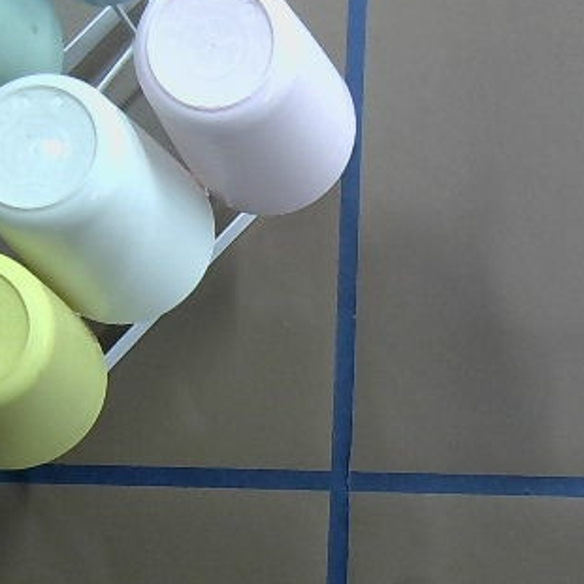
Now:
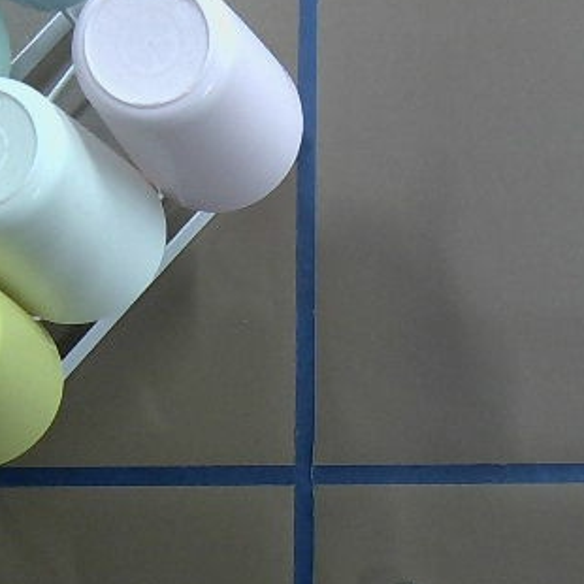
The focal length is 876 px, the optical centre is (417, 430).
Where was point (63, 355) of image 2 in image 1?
[104, 353]
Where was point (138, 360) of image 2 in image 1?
[177, 360]
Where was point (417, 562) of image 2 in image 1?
[452, 573]
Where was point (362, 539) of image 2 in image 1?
[397, 548]
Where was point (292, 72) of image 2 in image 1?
[343, 75]
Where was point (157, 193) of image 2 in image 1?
[205, 193]
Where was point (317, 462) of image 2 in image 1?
[353, 468]
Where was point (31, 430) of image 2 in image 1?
[74, 430]
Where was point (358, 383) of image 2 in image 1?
[397, 390]
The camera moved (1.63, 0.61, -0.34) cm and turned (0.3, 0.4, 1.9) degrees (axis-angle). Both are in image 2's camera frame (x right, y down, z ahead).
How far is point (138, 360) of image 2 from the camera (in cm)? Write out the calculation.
In image 1: (177, 360)
Lens distortion: small
Corrected for the turn = (177, 360) rotated by (-0.3, -0.4, -1.9) degrees = (168, 373)
Shift in x = 168 − 138 = 30 px
Pixels from centre = 168 − 417 = -249 px
Depth = (focal length × move right − pixels from centre × move ahead) / shift = (876 × 1.63 − (-249) × (-0.34)) / 30 = (1427.88 − 84.66) / 30 = 1343.22 / 30 = 44.8 cm
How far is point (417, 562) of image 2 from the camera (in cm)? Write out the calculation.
In image 1: (452, 573)
Lens distortion: small
Corrected for the turn = (452, 573) rotated by (-0.3, -0.4, -1.9) degrees = (451, 577)
Shift in x = 451 − 417 = 34 px
Pixels from centre = 451 − 417 = 34 px
Depth = (focal length × move right − pixels from centre × move ahead) / shift = (876 × 1.63 − 34 × (-0.34)) / 34 = (1427.88 − (-11.56)) / 34 = 1439.44 / 34 = 42.3 cm
